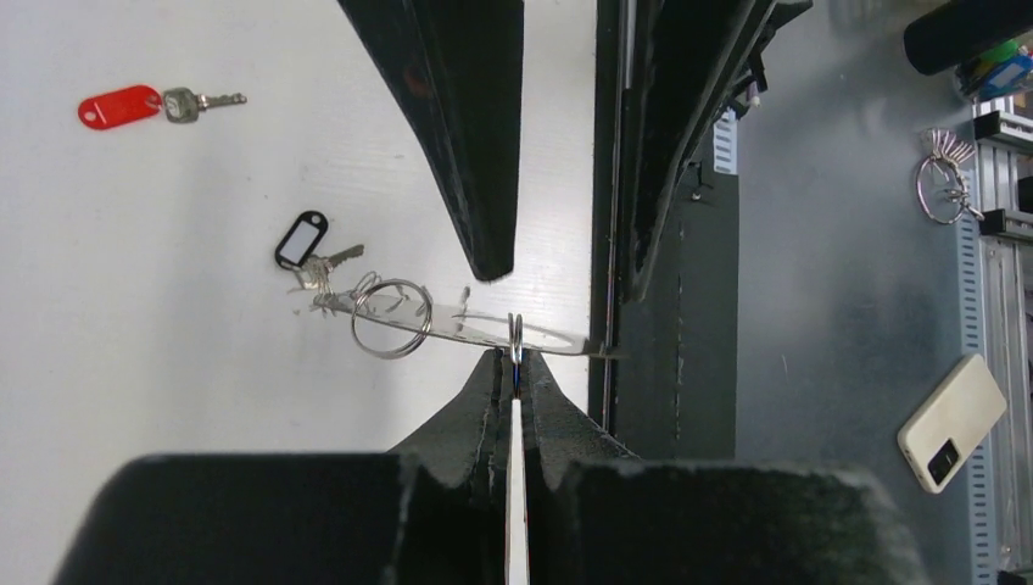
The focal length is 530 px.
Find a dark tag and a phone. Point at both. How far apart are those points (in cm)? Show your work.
Dark tag: pixel (301, 240), depth ≈ 37.9 cm
Phone: pixel (950, 422), depth ≈ 58.1 cm
Gap in the image plane ≈ 66.0 cm
Depth gap = 58.1 − 37.9 = 20.2 cm
Distance = √(gap in the image plane² + depth gap²) = √(66.0² + 20.2²) = 69.0 cm
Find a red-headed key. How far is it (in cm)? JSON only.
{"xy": [122, 107], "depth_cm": 35.1}
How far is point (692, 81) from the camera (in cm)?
8.1
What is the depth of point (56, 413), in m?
0.325
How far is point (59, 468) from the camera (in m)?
0.323
